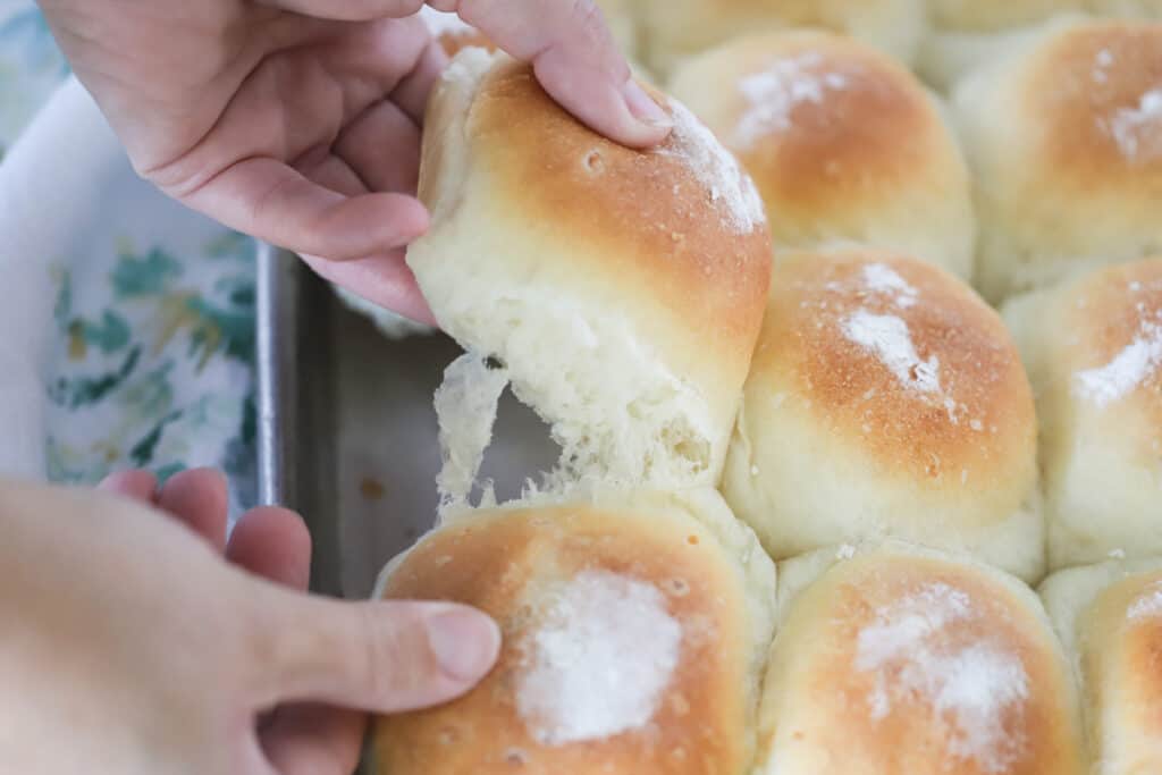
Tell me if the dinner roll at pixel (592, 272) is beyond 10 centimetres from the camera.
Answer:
yep
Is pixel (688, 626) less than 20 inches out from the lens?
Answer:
yep
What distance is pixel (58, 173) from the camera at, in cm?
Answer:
Maybe 31.6 centimetres.
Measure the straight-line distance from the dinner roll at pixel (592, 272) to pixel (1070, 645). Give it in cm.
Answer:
Approximately 9.3 centimetres.
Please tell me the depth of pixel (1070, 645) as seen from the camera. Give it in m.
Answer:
Estimated at 0.252 metres.
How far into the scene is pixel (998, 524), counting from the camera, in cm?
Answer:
It's 26.1 centimetres away.
